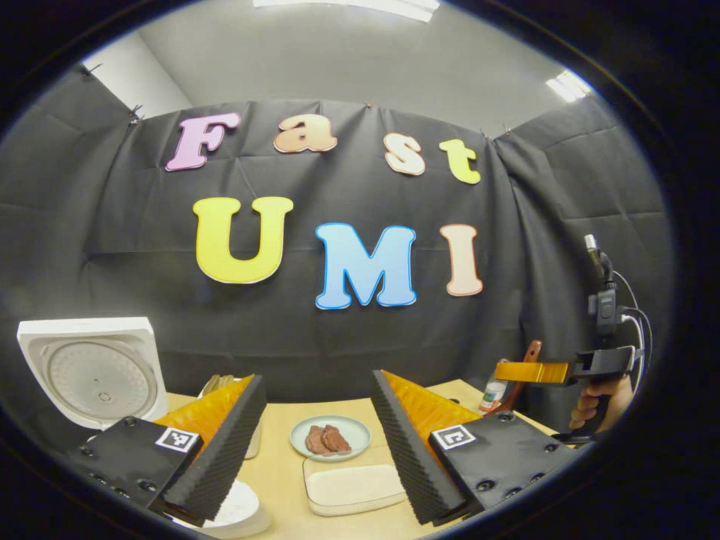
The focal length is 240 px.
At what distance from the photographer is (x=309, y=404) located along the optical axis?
27.58 inches

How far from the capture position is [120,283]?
21.68 inches

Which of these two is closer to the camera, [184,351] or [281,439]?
[281,439]

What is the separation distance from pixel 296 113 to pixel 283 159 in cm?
30.2

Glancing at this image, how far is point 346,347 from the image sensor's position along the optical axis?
0.807 m

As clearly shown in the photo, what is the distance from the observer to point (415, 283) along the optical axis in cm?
85.8

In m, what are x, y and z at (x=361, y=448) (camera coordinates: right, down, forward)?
(0.034, 0.514, 0.451)

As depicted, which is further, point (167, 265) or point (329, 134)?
point (329, 134)

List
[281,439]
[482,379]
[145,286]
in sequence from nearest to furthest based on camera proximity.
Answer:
[281,439], [145,286], [482,379]

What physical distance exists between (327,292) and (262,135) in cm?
75.5

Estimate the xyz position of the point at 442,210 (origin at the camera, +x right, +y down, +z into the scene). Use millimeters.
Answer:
(338, -266, 893)

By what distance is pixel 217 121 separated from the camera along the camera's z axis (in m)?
0.709

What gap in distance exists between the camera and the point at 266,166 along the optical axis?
751mm

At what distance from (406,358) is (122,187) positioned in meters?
1.420

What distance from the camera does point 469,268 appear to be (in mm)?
878

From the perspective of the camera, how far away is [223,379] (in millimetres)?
465

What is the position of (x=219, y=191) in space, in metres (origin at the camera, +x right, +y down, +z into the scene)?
(-0.487, -0.326, 0.703)

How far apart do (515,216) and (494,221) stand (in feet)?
0.346

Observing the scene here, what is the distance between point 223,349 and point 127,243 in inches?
23.60

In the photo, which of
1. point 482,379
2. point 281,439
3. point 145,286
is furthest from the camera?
point 482,379

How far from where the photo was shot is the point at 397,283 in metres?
0.846

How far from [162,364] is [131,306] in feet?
0.909

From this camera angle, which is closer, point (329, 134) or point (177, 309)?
point (177, 309)
